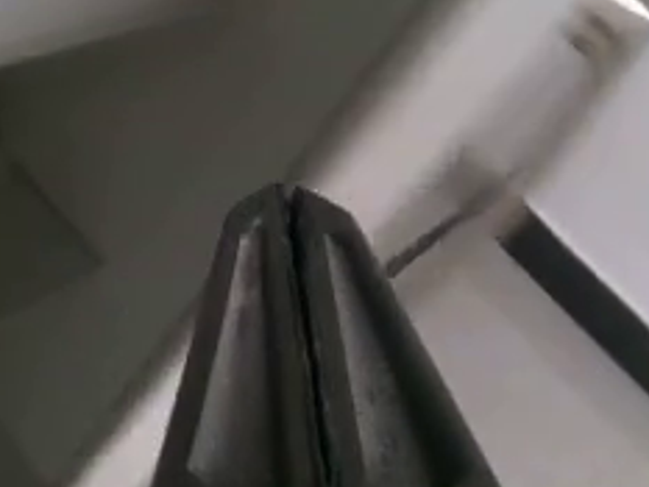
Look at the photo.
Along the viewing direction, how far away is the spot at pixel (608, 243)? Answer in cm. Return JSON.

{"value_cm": 124}

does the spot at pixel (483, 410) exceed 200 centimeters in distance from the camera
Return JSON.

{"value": false}

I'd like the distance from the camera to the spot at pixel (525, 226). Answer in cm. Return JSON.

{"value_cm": 128}

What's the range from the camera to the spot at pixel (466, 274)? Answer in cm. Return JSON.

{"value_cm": 127}

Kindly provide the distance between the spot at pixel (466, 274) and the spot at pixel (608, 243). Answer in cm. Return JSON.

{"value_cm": 19}

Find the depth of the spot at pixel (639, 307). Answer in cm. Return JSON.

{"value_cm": 124}

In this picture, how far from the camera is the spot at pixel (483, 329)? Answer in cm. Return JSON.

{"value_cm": 122}

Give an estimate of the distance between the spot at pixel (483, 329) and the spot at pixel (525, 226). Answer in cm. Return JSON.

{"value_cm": 16}

